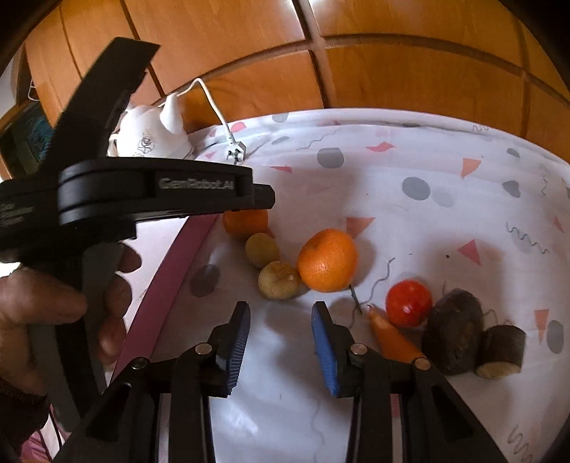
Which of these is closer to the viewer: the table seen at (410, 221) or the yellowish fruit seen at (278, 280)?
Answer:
The yellowish fruit
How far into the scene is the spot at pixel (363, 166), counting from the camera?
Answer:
~0.216 m
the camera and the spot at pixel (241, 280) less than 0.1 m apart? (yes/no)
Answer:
No
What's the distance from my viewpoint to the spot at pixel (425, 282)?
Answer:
~0.126 m
